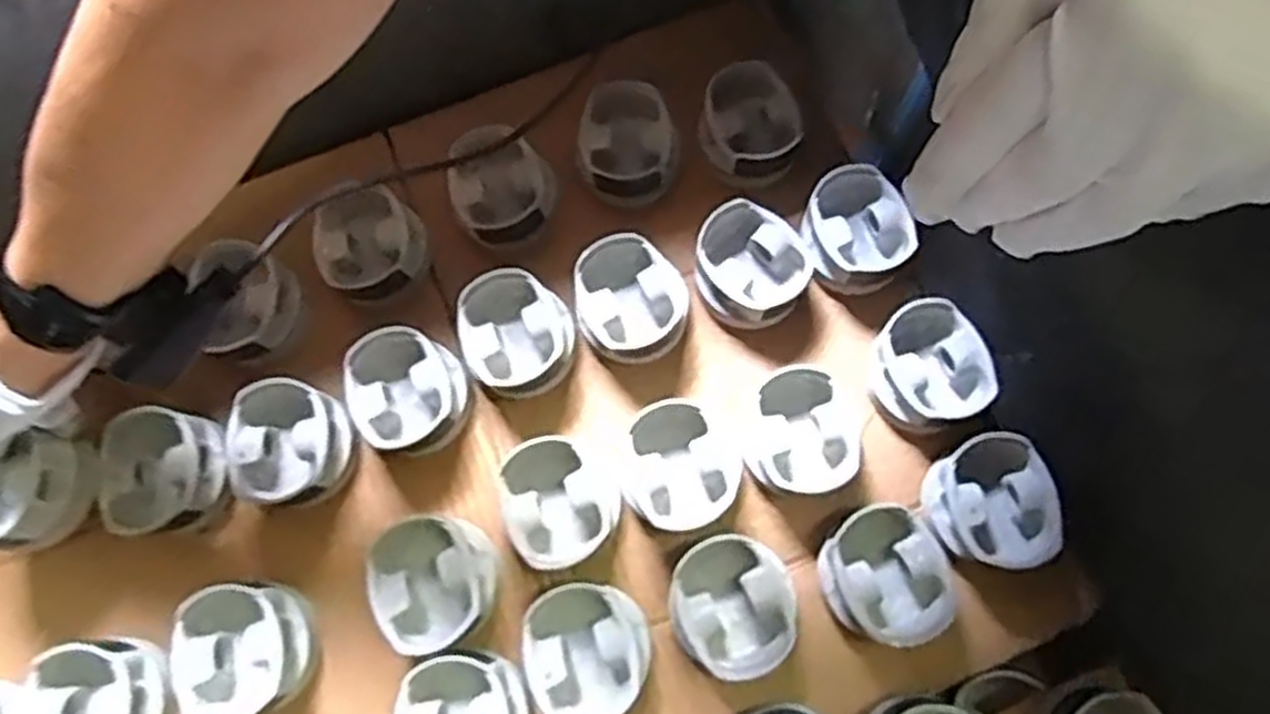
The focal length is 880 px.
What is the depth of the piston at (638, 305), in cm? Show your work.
Edge pixels: (630, 231), (630, 365)
Actual span ≈ 9.0 cm
Span in the image = 365 - 231 = 134 px
Distance from the camera = focal length · actual span / span in the image = 880 · 9.0 / 134 = 59.1 cm
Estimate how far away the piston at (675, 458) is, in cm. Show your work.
Edge pixels: (682, 398), (682, 533)
Actual span ≈ 8.5 cm
Span in the image = 533 - 398 = 135 px
Distance from the camera = focal length · actual span / span in the image = 880 · 8.5 / 135 = 55.4 cm
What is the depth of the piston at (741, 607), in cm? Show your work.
Edge pixels: (733, 533), (733, 682)
Actual span ≈ 8.9 cm
Span in the image = 682 - 533 = 149 px
Distance from the camera = focal length · actual span / span in the image = 880 · 8.9 / 149 = 52.6 cm
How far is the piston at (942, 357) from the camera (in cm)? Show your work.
Edge pixels: (933, 296), (933, 433)
Actual span ≈ 8.9 cm
Span in the image = 433 - 296 = 137 px
Distance from the camera = focal length · actual span / span in the image = 880 · 8.9 / 137 = 57.2 cm
